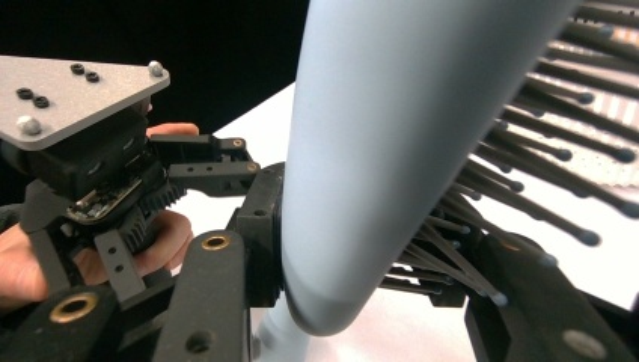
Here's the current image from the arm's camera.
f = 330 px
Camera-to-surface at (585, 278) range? 18.3 centimeters or so.
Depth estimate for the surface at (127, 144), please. I'd say 15.2 centimeters.
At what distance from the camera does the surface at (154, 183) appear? It's roughly 16.7 centimeters from the lens.
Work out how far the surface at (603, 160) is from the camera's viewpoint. 20.1 centimeters, roughly.
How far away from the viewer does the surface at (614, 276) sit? I'd say 17.9 centimeters.
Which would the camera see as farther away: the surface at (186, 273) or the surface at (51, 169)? That would be the surface at (51, 169).
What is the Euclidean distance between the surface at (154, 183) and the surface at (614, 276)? Best guess: 25.2 centimeters.
